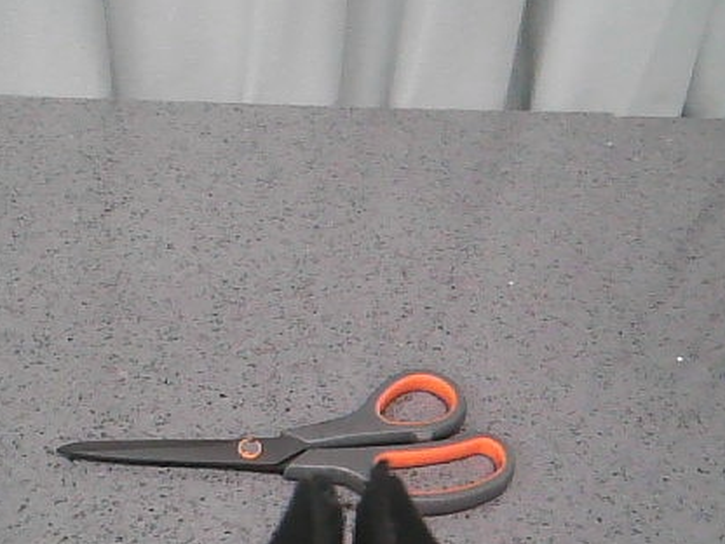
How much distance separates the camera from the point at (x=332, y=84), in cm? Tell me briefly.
Looking through the camera, the point at (x=332, y=84) is about 61.8 centimetres away.
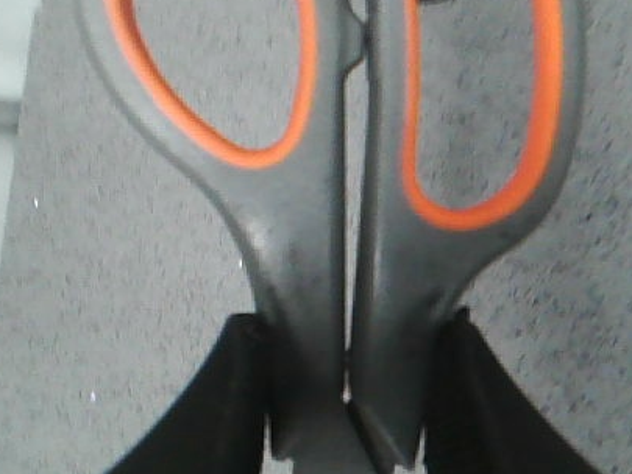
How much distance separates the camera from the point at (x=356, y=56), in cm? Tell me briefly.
Looking through the camera, the point at (x=356, y=56) is about 11.5 centimetres away.
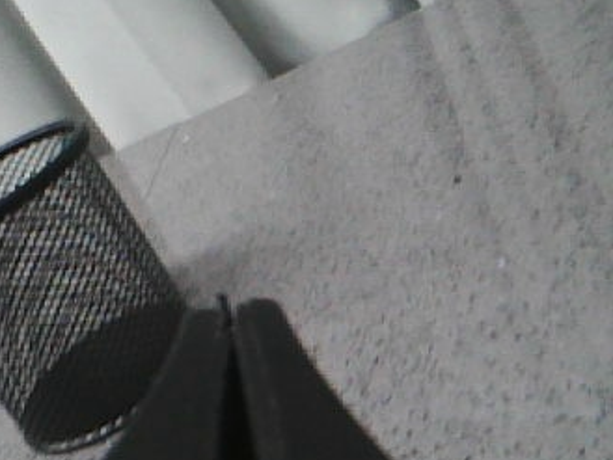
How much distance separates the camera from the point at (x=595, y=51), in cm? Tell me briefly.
Looking through the camera, the point at (x=595, y=51) is about 40.5 centimetres away.
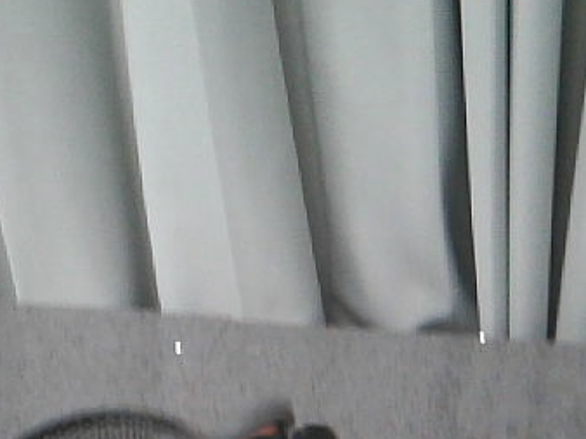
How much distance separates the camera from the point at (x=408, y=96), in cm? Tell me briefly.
Looking through the camera, the point at (x=408, y=96) is about 58.2 centimetres away.
